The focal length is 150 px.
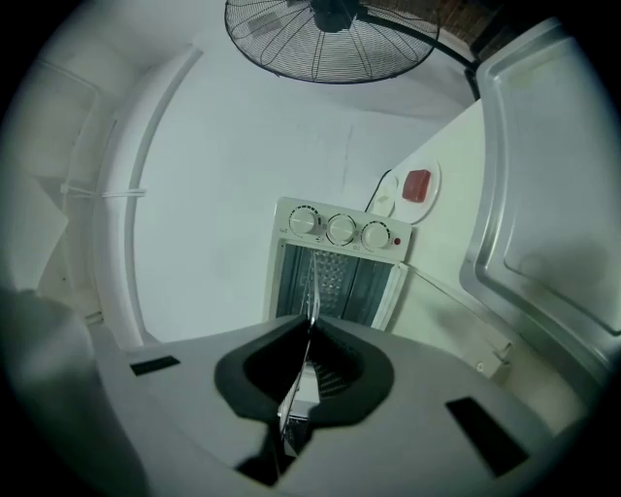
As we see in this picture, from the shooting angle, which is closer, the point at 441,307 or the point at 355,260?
the point at 441,307

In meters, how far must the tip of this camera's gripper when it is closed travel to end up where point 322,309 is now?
0.47

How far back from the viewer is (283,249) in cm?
26.4

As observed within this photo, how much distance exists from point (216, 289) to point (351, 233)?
2.064 ft

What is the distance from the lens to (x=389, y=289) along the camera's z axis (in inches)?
10.30

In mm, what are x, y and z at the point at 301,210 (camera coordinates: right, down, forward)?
(-17, -61, 237)

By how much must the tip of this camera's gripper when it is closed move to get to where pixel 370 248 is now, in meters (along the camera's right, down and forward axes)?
(0.109, -0.051, 0.138)

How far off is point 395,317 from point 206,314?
78.4 centimetres

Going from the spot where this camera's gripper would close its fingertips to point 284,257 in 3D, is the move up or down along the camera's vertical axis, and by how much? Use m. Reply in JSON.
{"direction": "up", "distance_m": 0.032}

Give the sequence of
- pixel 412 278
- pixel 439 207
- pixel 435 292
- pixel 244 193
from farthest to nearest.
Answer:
1. pixel 244 193
2. pixel 412 278
3. pixel 439 207
4. pixel 435 292

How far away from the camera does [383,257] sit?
24.8cm

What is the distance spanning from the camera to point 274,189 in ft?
1.69

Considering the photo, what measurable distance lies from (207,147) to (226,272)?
576mm

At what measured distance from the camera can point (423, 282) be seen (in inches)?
8.15

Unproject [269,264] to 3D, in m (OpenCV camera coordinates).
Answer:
(-0.077, 0.032, 0.260)

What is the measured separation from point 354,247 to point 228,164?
60.1 centimetres

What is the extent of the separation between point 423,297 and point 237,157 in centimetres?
72.9

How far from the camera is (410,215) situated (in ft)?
0.87

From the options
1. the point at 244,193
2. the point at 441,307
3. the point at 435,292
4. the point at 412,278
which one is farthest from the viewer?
the point at 244,193

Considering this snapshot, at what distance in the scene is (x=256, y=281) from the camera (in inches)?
21.83

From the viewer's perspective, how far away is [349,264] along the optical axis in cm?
48.4

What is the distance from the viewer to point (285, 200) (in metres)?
0.24

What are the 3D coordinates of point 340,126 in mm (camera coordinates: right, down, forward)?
(110, -467, 471)

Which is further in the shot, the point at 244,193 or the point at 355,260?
the point at 244,193

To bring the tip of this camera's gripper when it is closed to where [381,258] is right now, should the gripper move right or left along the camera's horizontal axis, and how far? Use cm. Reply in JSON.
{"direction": "right", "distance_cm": 13.5}

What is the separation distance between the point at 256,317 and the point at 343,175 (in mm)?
670

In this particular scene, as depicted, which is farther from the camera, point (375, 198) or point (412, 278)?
point (375, 198)
